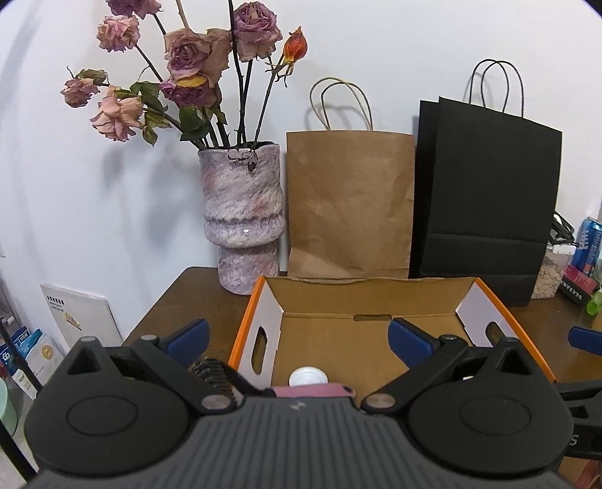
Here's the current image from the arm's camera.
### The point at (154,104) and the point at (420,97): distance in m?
0.426 meters

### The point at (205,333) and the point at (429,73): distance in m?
0.493 meters

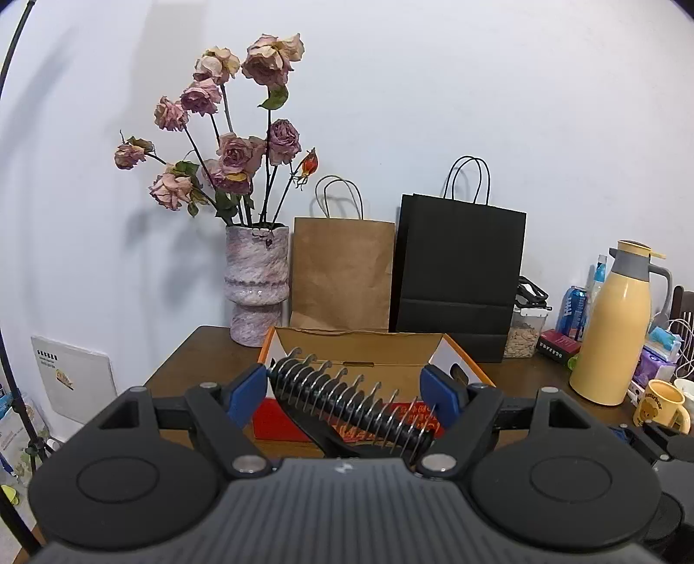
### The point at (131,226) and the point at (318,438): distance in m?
0.769 meters

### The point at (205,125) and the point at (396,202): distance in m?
0.461 meters

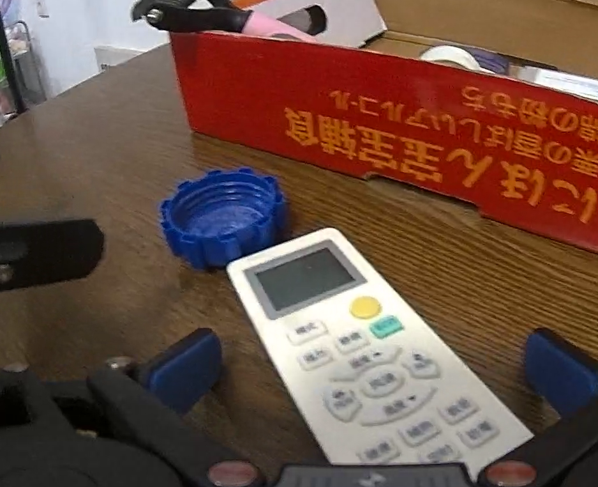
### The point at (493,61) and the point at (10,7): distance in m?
1.856 meters

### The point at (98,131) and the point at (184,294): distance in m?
0.195 meters

